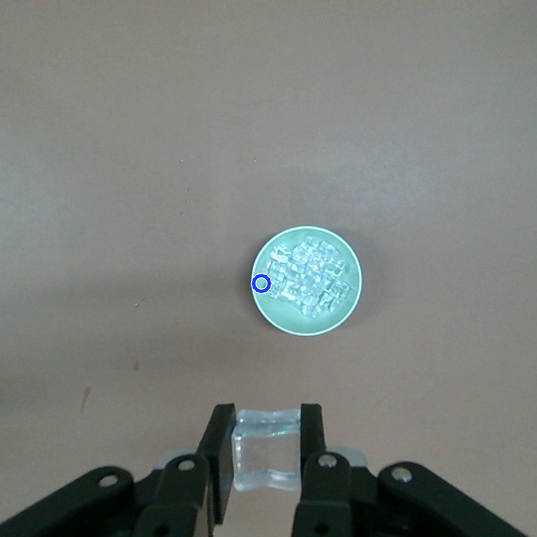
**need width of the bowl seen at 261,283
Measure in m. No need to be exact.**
0.14

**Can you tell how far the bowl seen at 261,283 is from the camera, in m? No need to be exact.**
0.54

